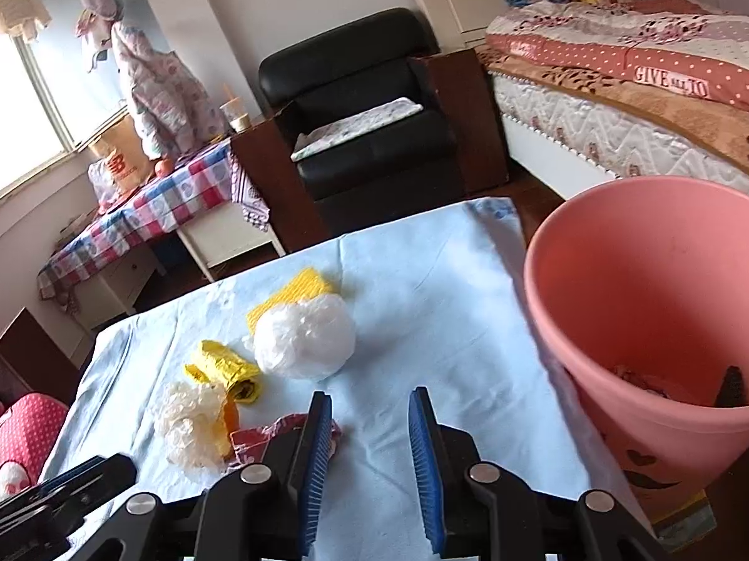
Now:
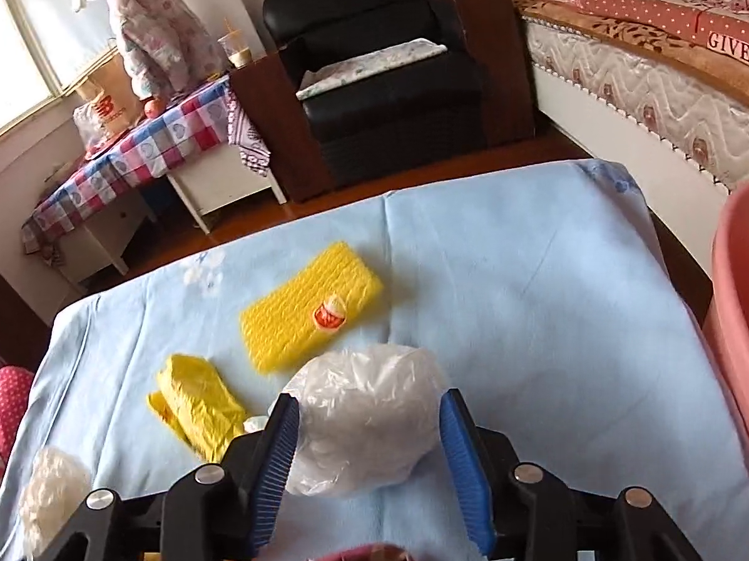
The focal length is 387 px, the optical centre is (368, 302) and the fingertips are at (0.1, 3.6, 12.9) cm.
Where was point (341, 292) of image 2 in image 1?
[310, 298]
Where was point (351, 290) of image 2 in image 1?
[316, 297]
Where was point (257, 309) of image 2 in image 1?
[258, 310]
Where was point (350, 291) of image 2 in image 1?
[315, 298]
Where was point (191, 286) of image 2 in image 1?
[212, 303]
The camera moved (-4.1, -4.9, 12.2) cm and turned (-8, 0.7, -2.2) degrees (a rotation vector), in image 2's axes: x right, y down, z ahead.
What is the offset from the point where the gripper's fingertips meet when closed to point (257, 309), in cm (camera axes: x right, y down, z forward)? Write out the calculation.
In image 1: (258, 310)
Lens distortion: small
Without the rotation = (258, 310) rotated by (8, -0.7, 2.2) degrees = (253, 251)
Shift in y = 251 - 309 = -58 px
Pixels from centre = 251 - 302 = -51 px
Depth = (focal length * move down - pixels from centre * move ahead) / shift = (387 * (-4.9) - (-51) * 12.2) / (-58) = (-1896.3 - (-622.2)) / (-58) = -1274.1 / (-58) = 22.0 cm
Right of the camera ~ -6.5 cm
Down from the camera ~ 0.4 cm
Offset = (right, down, depth) - fingertips = (-6.5, 0.4, 22.0) - (0.1, 3.6, 12.9) = (-6.6, -3.2, 9.1) cm
Between the fingers? no
